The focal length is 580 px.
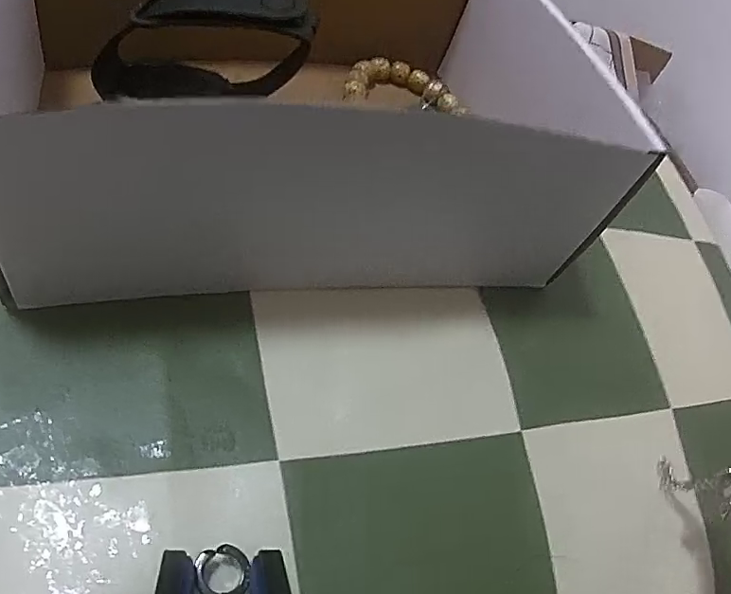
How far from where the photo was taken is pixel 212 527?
0.13 metres

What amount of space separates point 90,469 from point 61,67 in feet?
0.53

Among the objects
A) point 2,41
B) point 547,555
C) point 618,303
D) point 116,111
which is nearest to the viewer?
point 116,111

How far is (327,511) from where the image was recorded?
13.9cm

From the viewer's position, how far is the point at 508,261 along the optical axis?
0.604ft

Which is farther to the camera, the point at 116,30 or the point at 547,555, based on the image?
the point at 116,30

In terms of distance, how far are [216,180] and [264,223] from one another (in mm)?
21

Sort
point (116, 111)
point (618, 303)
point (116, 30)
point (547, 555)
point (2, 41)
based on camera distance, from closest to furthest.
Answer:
point (116, 111), point (2, 41), point (547, 555), point (116, 30), point (618, 303)

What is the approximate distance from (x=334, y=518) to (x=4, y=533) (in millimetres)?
84

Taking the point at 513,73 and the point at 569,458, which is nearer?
the point at 569,458

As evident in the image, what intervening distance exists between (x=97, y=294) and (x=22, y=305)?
0.87 inches

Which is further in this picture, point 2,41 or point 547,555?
point 547,555

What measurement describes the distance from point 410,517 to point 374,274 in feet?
0.23

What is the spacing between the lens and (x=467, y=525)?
149 millimetres

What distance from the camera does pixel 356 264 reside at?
0.17 m

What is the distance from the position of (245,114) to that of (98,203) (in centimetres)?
3.9

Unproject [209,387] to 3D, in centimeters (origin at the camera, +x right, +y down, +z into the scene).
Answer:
(-4.1, 2.3, 14.7)

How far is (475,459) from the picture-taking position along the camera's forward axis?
161 millimetres

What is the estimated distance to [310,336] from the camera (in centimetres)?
16.4

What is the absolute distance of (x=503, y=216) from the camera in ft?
0.53

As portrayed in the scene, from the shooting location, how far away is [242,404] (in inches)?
5.81

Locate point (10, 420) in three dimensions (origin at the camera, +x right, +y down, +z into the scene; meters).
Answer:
(-0.089, 0.029, 0.125)

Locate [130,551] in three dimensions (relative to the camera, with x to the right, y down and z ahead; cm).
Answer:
(-5.4, 5.9, 11.8)
